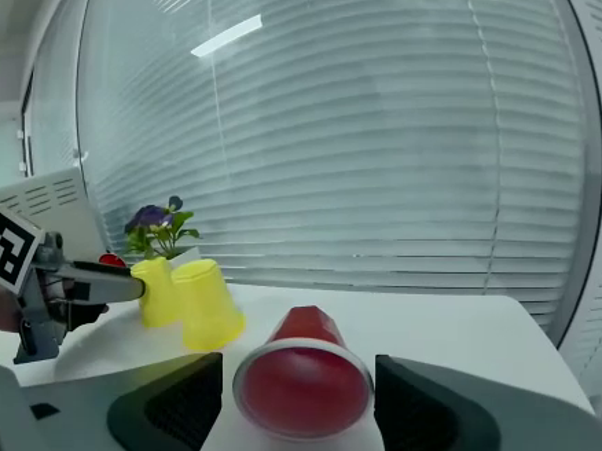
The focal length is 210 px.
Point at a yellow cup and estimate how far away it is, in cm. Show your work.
Location: (212, 318)
Opposite edges: (180, 309), (232, 300)
Span in pixels = √((232 − 180)² + (309 − 300)²) = 53 px
True span ≈ 5.2 cm
Distance = focal length × true span / span in pixels = 210 × 5.2 / 53 = 20.6 cm
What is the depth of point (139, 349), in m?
0.192
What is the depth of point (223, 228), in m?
0.336
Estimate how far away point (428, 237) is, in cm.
23.0
